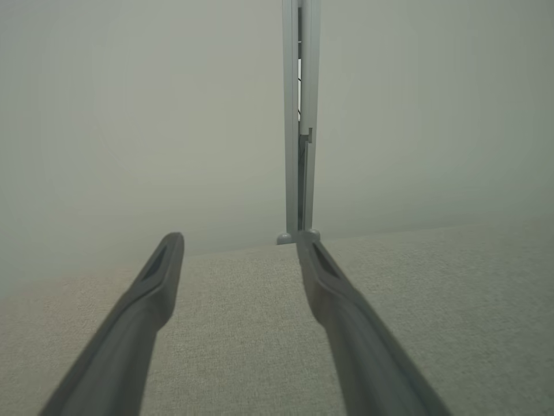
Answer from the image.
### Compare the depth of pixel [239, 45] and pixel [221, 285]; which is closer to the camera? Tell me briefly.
Going with pixel [221, 285].

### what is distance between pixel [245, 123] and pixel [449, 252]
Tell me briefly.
Looks like 45.9 cm.

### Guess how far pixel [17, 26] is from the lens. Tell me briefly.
Maybe 49.5 cm.

